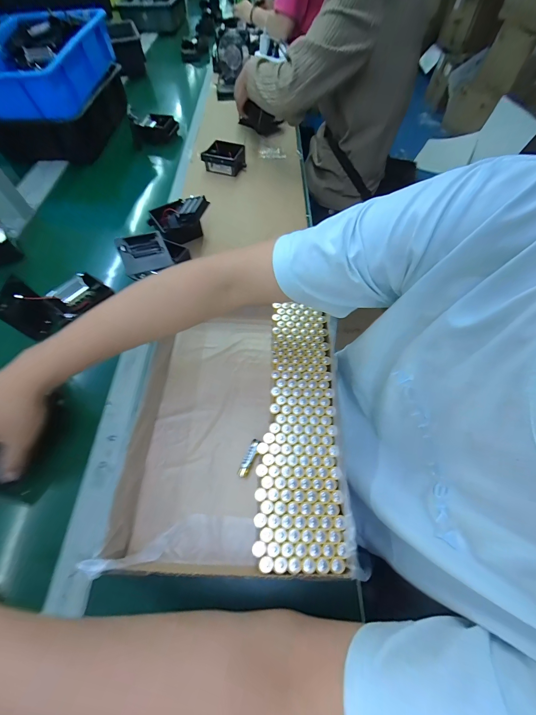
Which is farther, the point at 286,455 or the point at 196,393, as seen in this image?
the point at 196,393

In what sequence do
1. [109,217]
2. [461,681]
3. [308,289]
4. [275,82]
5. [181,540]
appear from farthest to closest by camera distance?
[109,217]
[275,82]
[181,540]
[308,289]
[461,681]

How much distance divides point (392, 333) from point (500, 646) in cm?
23.8

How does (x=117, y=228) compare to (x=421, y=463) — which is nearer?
(x=421, y=463)

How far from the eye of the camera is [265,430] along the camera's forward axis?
1.213 feet

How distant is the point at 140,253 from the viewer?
0.488 m

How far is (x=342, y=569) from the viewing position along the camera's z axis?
26.4 cm

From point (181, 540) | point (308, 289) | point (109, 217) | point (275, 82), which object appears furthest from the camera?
point (109, 217)

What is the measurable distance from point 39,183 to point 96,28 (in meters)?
0.476

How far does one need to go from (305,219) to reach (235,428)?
1.728 ft

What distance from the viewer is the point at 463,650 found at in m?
0.177

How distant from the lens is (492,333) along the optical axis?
7.43 inches

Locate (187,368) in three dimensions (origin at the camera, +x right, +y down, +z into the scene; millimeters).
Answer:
(-129, 17, 425)

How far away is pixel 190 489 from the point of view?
0.337 meters

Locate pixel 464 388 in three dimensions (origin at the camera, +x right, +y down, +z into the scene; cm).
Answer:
(15.5, 2.5, 21.1)

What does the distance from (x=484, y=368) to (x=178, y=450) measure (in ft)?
1.127

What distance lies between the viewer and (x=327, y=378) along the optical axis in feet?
1.205

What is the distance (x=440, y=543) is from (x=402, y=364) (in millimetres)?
163

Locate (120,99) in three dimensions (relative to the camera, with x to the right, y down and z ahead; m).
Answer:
(-0.514, -0.901, 0.932)

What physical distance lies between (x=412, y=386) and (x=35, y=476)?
1.662 ft

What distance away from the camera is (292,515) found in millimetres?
287

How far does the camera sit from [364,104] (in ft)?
2.801

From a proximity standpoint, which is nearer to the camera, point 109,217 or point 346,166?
point 346,166
